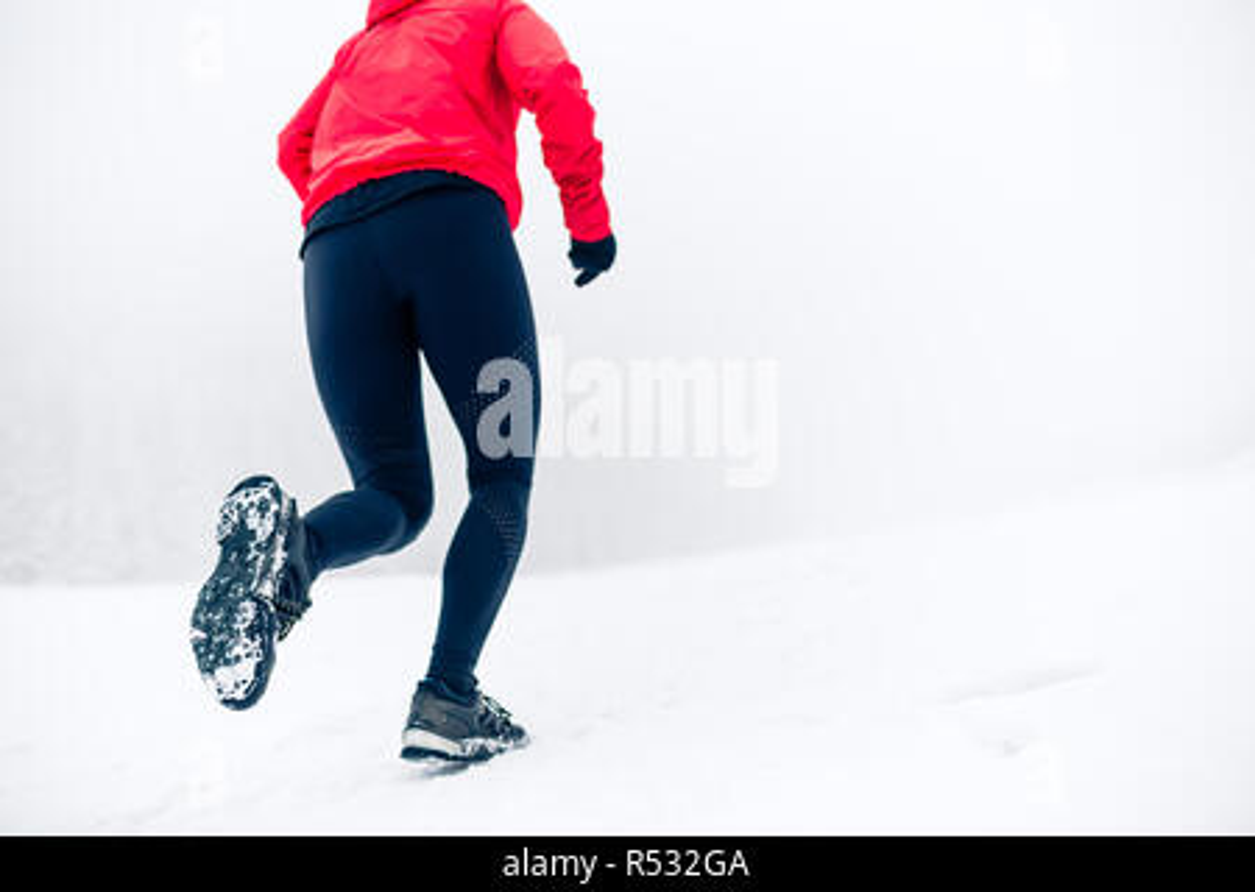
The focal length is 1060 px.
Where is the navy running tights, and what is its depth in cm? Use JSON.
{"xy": [377, 394], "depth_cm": 170.3}
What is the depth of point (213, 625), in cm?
136.9
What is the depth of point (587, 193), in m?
1.747
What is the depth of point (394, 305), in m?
1.697
